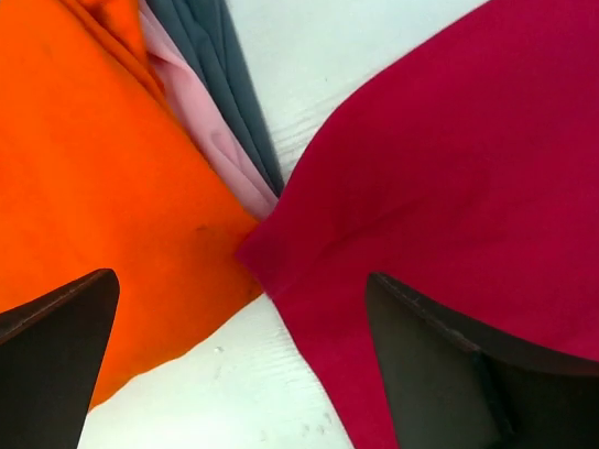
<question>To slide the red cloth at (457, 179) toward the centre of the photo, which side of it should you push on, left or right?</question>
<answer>Right.</answer>
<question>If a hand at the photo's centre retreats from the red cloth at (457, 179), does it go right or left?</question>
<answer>Left.</answer>
